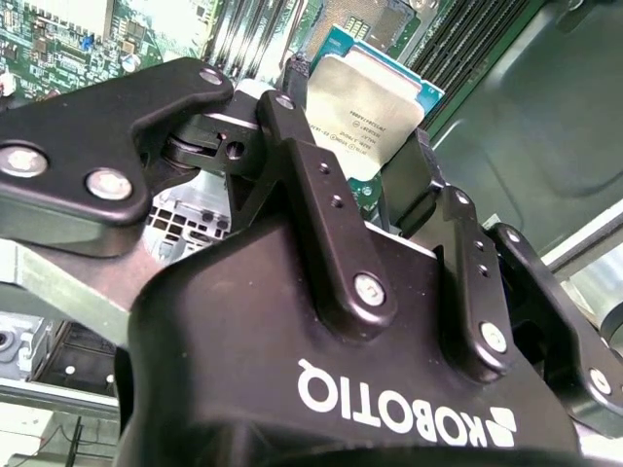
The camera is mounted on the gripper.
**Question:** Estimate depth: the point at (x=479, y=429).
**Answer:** The camera is 2.4in from the point at (x=479, y=429).

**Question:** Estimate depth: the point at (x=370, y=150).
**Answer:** The camera is 5.4in from the point at (x=370, y=150).

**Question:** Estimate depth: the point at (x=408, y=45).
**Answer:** The camera is 9.5in from the point at (x=408, y=45).

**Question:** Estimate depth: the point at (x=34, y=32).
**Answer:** The camera is 9.4in from the point at (x=34, y=32).

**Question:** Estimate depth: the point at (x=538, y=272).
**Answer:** The camera is 4.0in from the point at (x=538, y=272).

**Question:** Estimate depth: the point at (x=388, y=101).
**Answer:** The camera is 5.0in from the point at (x=388, y=101).

